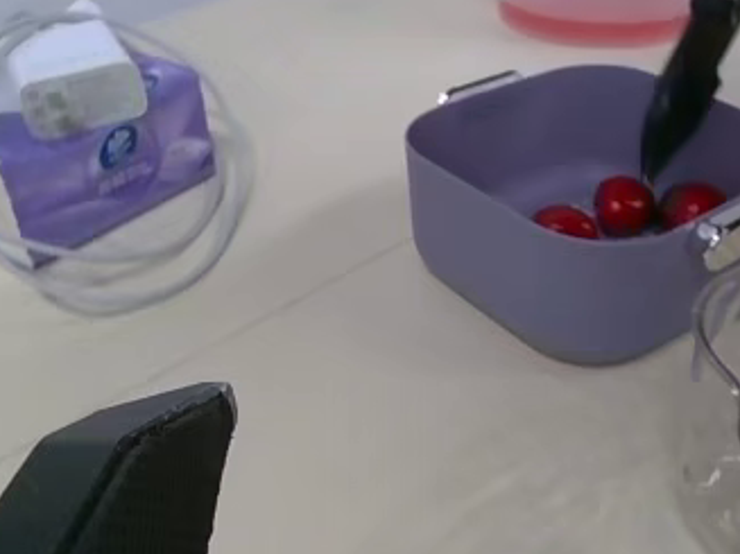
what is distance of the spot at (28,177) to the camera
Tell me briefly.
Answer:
Seen from the camera, the spot at (28,177) lies at a depth of 43.1 centimeters.
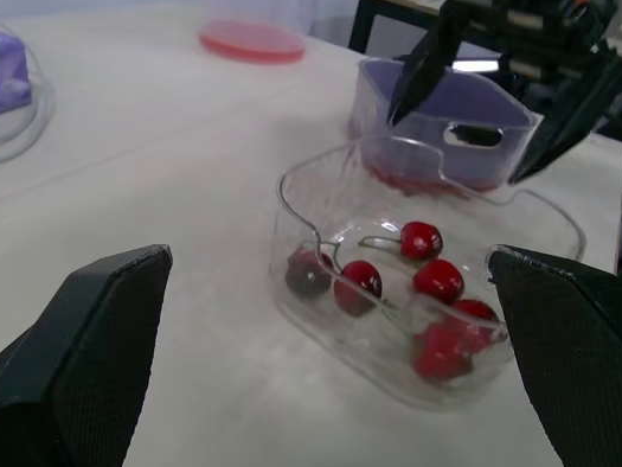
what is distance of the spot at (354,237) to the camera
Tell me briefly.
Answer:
Seen from the camera, the spot at (354,237) lies at a depth of 34.7 centimeters.
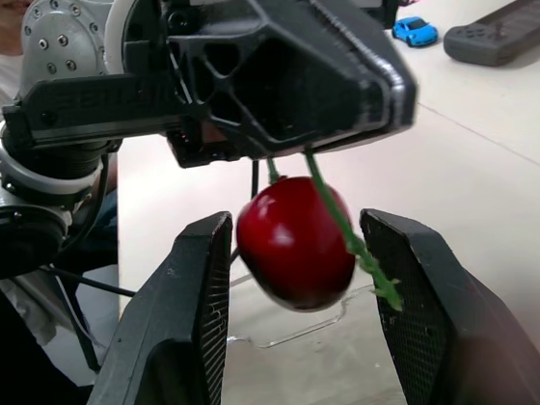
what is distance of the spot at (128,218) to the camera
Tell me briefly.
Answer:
Seen from the camera, the spot at (128,218) lies at a depth of 45.1 centimeters.
